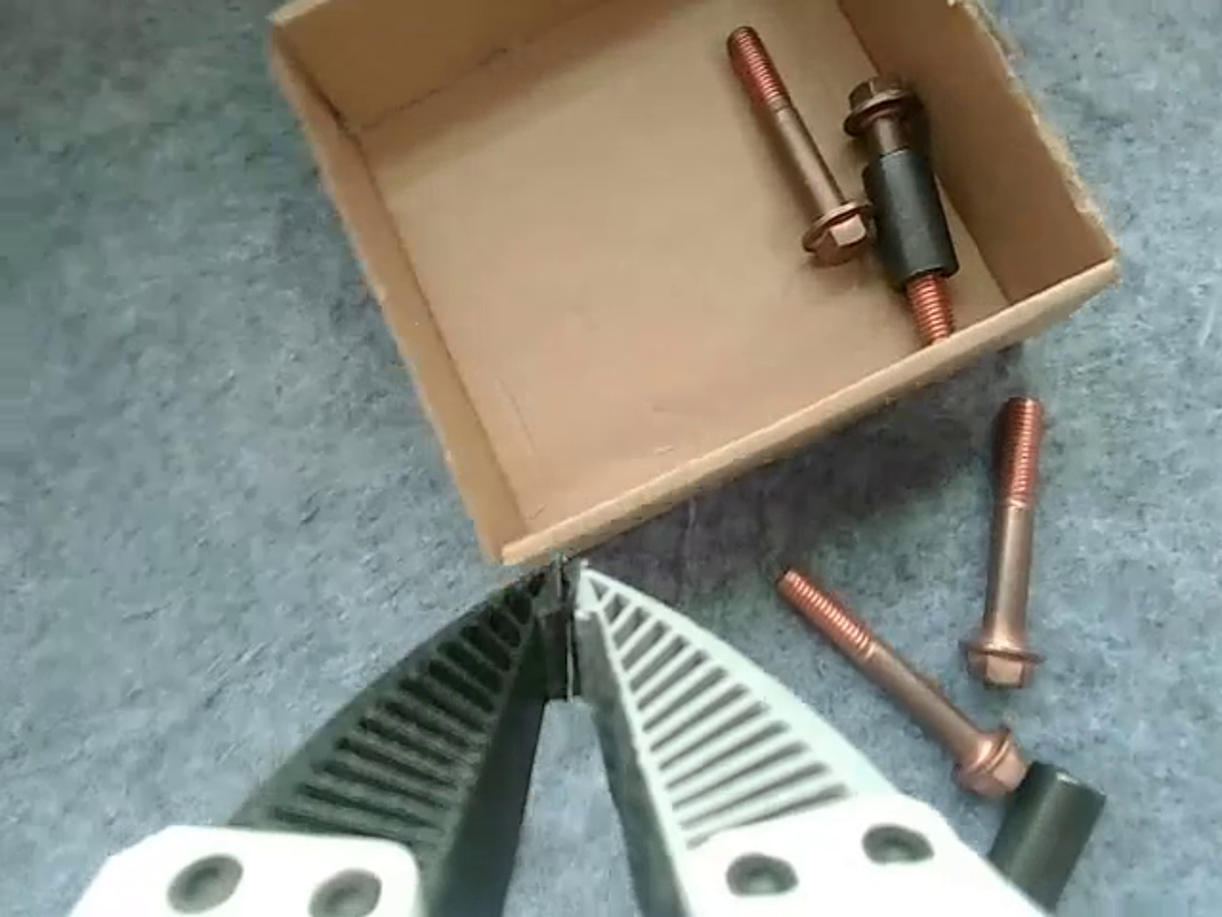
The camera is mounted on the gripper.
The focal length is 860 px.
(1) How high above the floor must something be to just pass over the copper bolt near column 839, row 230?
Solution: around 0.020 m
